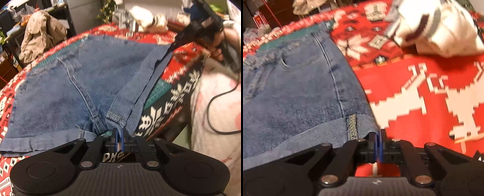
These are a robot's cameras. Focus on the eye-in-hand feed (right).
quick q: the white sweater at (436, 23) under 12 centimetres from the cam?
no
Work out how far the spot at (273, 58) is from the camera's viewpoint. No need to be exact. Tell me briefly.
Somewhere near 34 centimetres.
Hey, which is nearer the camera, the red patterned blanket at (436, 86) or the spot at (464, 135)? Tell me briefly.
The spot at (464, 135), by the look of it.
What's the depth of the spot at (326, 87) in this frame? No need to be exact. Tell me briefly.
Estimated at 24 centimetres.
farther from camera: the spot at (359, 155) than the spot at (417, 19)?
no
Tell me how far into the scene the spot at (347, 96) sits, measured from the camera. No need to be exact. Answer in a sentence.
The camera is 22 centimetres from the spot at (347, 96).
